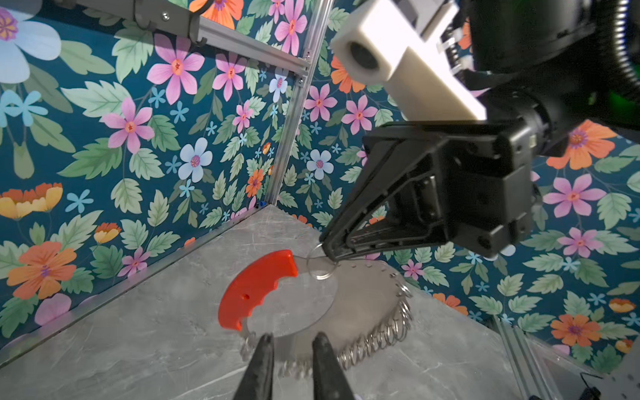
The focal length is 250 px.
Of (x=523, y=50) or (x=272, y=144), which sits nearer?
(x=523, y=50)

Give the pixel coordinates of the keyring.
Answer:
[257, 292]

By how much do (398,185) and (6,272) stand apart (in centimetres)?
44.3

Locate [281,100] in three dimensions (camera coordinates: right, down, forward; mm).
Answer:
(-112, -256, 692)

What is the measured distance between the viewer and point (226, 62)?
45.7 centimetres

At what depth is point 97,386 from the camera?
277 mm

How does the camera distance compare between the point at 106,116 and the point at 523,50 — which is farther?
the point at 106,116

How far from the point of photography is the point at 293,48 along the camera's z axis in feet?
2.09

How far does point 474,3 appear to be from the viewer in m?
0.17

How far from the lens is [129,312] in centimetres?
36.3

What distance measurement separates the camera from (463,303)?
758 millimetres

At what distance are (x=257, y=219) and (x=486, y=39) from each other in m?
0.62

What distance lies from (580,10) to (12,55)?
437 mm

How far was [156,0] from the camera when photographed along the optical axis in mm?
269

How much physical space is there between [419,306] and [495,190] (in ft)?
1.93

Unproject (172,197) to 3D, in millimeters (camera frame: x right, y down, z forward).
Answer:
(-289, -3, 459)

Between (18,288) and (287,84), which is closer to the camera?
(18,288)

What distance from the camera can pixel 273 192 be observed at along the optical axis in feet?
2.76
